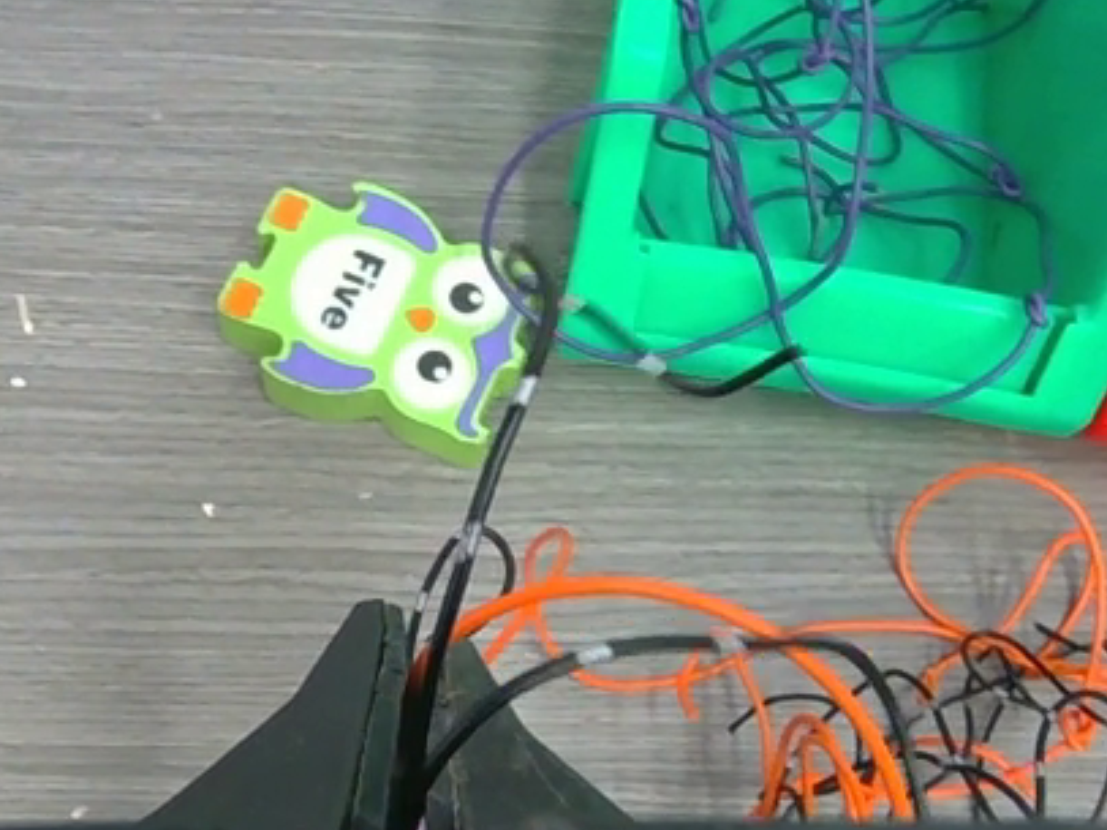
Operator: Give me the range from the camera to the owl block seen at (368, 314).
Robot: about 26.9 cm
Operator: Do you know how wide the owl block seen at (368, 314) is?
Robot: about 6.6 cm
